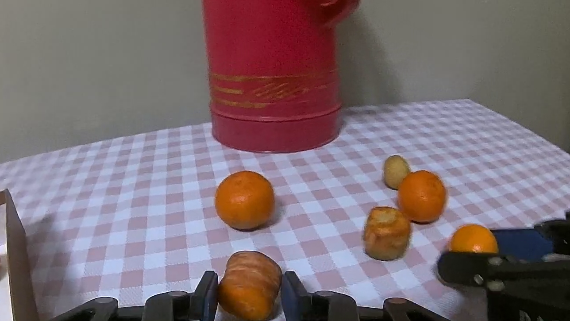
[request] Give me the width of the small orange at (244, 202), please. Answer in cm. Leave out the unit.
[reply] 4.0
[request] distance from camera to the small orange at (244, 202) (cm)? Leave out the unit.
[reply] 21.3
